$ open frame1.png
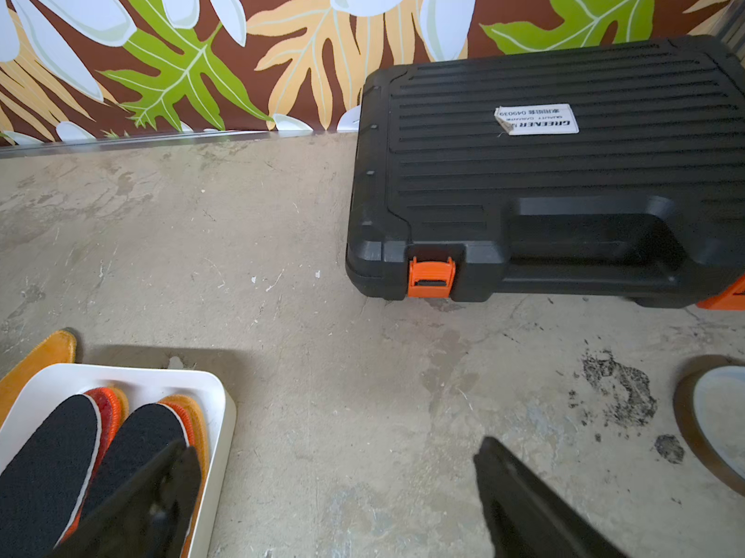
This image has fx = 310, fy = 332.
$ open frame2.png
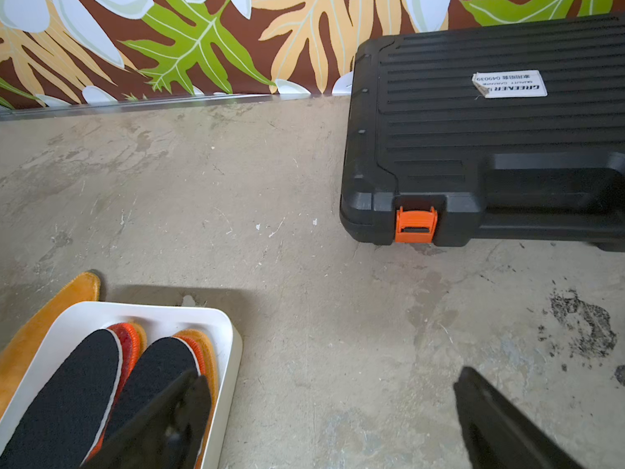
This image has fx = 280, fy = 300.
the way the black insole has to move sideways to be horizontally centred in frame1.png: right.
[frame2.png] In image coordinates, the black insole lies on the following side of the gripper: left.
